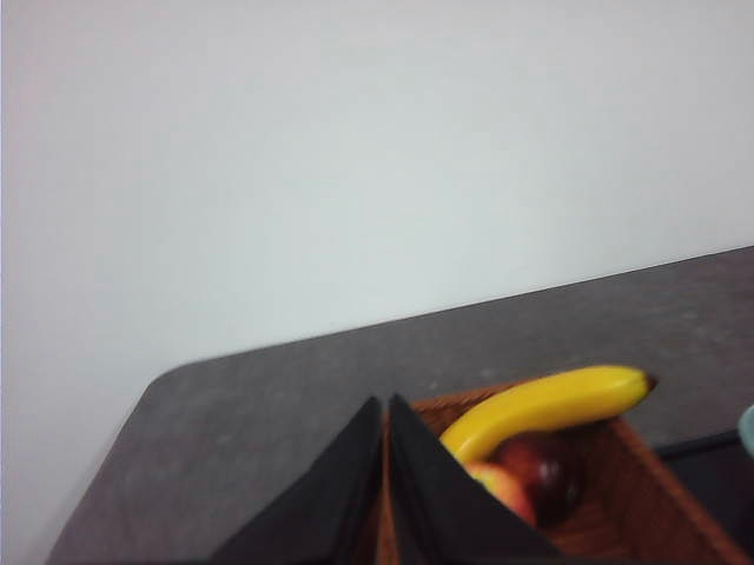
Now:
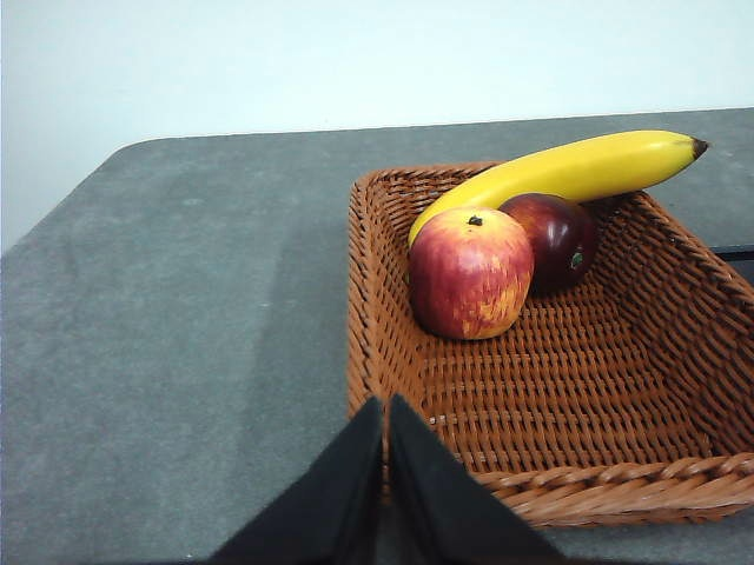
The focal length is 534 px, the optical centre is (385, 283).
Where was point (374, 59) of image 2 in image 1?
[368, 271]
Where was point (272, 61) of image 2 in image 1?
[281, 287]
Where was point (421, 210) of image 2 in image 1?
hidden
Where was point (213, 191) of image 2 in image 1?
[242, 423]
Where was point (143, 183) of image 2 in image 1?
[178, 421]
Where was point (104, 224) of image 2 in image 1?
[150, 478]
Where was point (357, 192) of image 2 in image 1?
hidden
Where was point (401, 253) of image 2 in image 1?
hidden
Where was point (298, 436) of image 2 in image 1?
out of view
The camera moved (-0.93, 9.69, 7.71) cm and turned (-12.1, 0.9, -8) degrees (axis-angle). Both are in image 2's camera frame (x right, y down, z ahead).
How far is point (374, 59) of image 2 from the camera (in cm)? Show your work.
In image 1: (368, 271)
Lens distortion: small
Without the rotation = (368, 271) rotated by (12.1, -0.9, 8) degrees = (369, 153)
Parallax in y = 153 − 59 = 94 px
Pixels from centre = 153 − 283 = -130 px
Depth = (focal length × move down − pixels from centre × move ahead) / parallax = (534 × 9.69 − (-130) × 7.71) / 94 = (5174.46 − (-1002.3)) / 94 = 6176.76 / 94 = 65.7 cm
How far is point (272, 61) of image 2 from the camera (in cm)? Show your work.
In image 1: (281, 287)
Lens distortion: small
Without the rotation = (281, 287) rotated by (12.1, -0.9, 8) degrees = (278, 157)
Parallax in y = 157 − 61 = 96 px
Pixels from centre = 157 − 283 = -126 px
Depth = (focal length × move down − pixels from centre × move ahead) / parallax = (534 × 9.69 − (-126) × 7.71) / 96 = (5174.46 − (-971.46)) / 96 = 6145.92 / 96 = 64.0 cm
